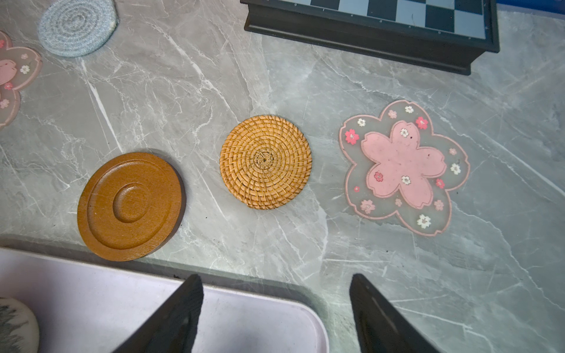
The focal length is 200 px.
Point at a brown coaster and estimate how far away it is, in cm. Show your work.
Pixel: (132, 200)
Edge pixels: (103, 165), (157, 248)
Apparent size = sqrt((157 - 103)^2 + (248 - 165)^2) = 99 px
Actual size ≈ 11.0 cm
Depth = focal length * actual size / apparent size = 200 * 11.0 / 99 = 22.2 cm
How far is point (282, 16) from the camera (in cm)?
25.9
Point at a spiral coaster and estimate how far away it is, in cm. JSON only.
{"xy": [77, 25], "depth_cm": 27.6}
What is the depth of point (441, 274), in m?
0.21
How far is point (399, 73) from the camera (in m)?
0.27
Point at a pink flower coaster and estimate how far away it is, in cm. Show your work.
Pixel: (410, 164)
Edge pixels: (340, 145), (463, 182)
Apparent size = sqrt((463 - 340)^2 + (182 - 145)^2) = 128 px
Actual size ≈ 14.9 cm
Depth = focal length * actual size / apparent size = 200 * 14.9 / 128 = 23.3 cm
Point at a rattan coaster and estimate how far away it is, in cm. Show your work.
Pixel: (265, 157)
Edge pixels: (233, 194), (297, 129)
Apparent size = sqrt((297 - 233)^2 + (194 - 129)^2) = 91 px
Actual size ≈ 10.6 cm
Depth = focal length * actual size / apparent size = 200 * 10.6 / 91 = 23.3 cm
